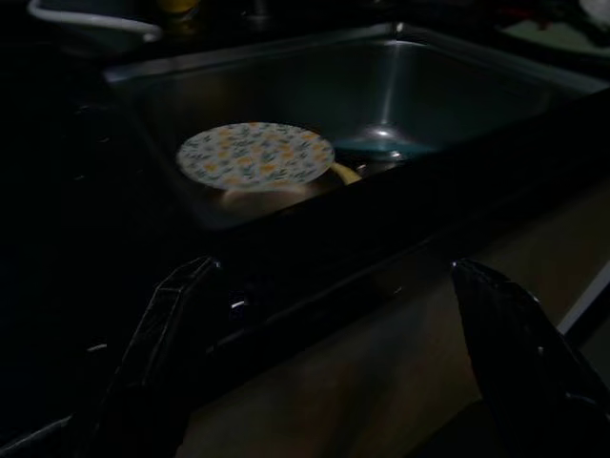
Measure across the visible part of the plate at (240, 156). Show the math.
Actual size ~ 19.2 cm
Edges: (176, 156), (334, 156)
Apparent size = 334 - 176 = 158 px
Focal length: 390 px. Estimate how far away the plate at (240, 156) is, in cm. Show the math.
Distance = focal length * actual size / apparent size = 390 * 19.2 / 158 = 47.4 cm
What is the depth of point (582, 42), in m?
0.58
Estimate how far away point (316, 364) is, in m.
0.20
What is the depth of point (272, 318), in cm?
16.5
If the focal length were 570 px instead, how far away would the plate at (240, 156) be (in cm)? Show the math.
Distance = focal length * actual size / apparent size = 570 * 19.2 / 158 = 69.3 cm
